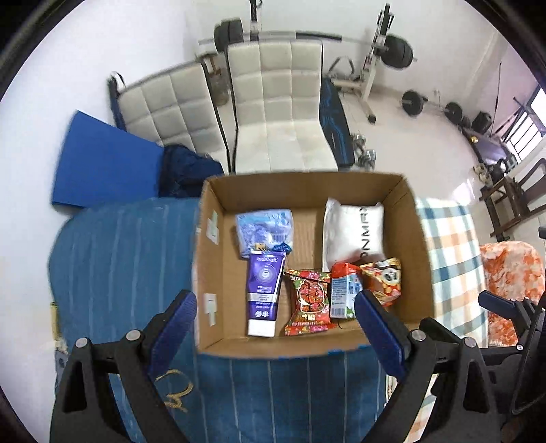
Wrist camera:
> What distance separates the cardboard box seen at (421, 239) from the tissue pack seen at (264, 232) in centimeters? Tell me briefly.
Estimated: 29.0cm.
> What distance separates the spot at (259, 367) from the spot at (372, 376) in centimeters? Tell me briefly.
Estimated: 24.5cm.
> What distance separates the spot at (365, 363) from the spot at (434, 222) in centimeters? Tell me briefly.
Estimated: 40.7cm.
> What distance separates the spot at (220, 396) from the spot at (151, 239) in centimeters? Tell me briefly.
Estimated: 38.9cm.
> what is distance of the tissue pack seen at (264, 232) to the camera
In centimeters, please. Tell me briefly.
About 40.3cm.
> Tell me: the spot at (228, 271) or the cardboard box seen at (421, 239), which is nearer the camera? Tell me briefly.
It looks like the cardboard box seen at (421, 239) is nearer.
